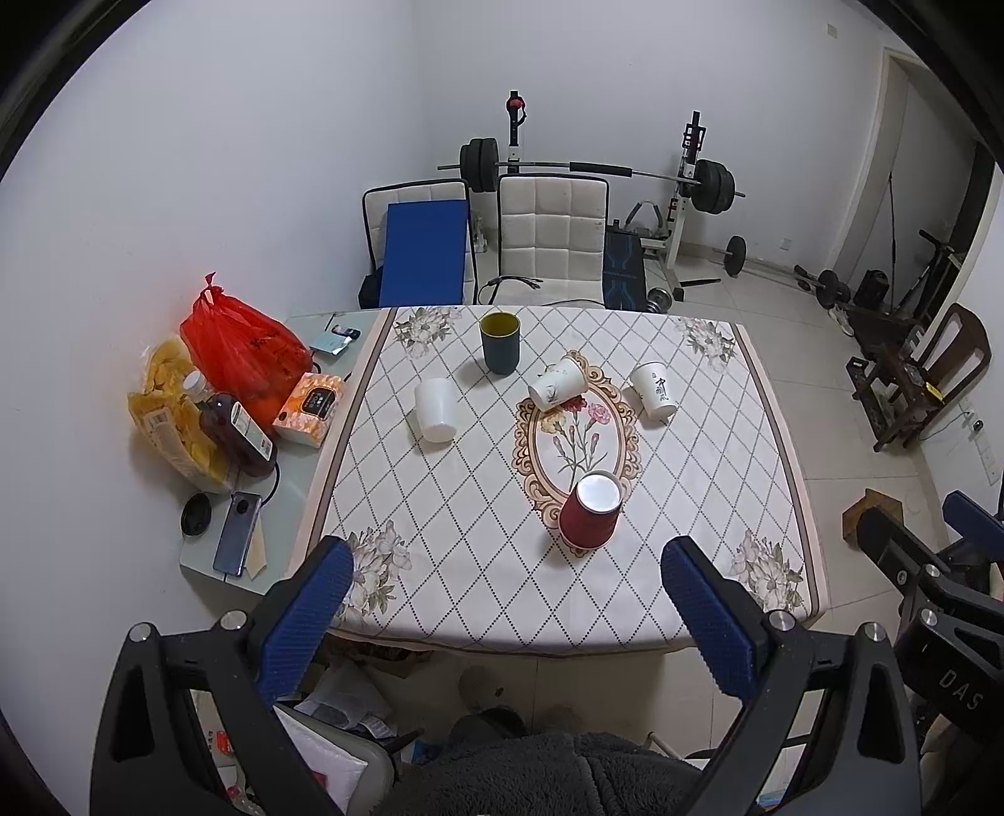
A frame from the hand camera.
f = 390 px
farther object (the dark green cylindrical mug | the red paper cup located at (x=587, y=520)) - The dark green cylindrical mug.
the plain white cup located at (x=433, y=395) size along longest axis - 4.3 inches.
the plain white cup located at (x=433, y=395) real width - 2.7 inches.
